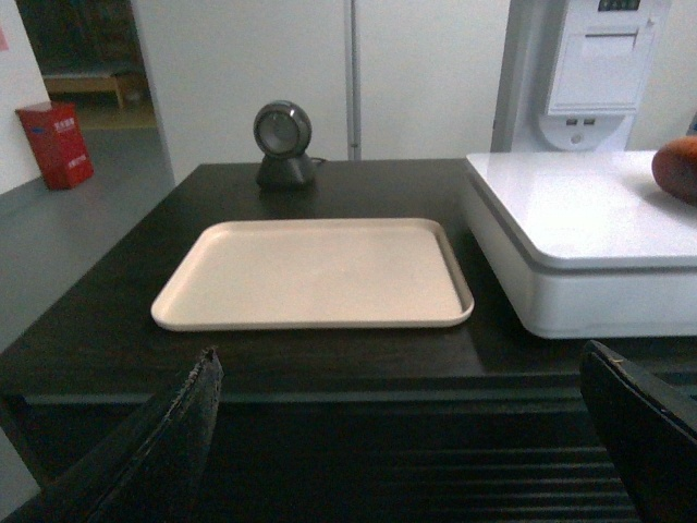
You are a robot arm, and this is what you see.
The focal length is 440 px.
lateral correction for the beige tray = left
